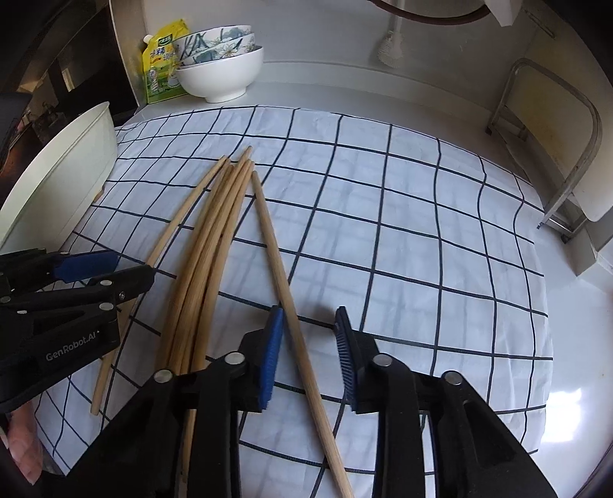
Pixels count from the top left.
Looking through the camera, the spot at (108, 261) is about 0.134 m away.
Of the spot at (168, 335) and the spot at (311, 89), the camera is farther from the spot at (311, 89).
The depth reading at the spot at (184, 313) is 0.120 m.
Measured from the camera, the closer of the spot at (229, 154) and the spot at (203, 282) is the spot at (203, 282).
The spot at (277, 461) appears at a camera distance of 0.088 m.
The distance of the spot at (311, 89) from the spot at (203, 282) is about 0.334 m.
